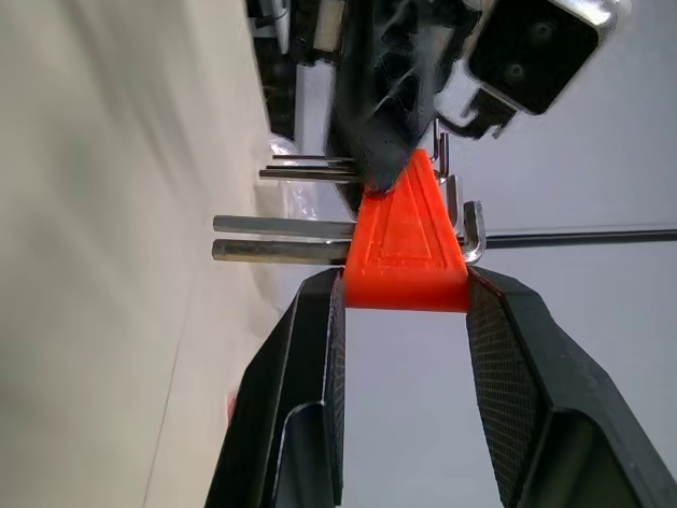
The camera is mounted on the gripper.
the spot at (266, 360) z-depth	6.9 centimetres
farther from lens, the spot at (555, 363) or the spot at (227, 245)	The spot at (227, 245)
distance the spot at (266, 360) to the spot at (517, 492)	4.4 centimetres
the spot at (550, 456) distance from viewpoint	6.1 centimetres
nearer of the spot at (577, 51) and the spot at (517, 492)	The spot at (517, 492)
the spot at (491, 399) depth estimate	7.8 centimetres
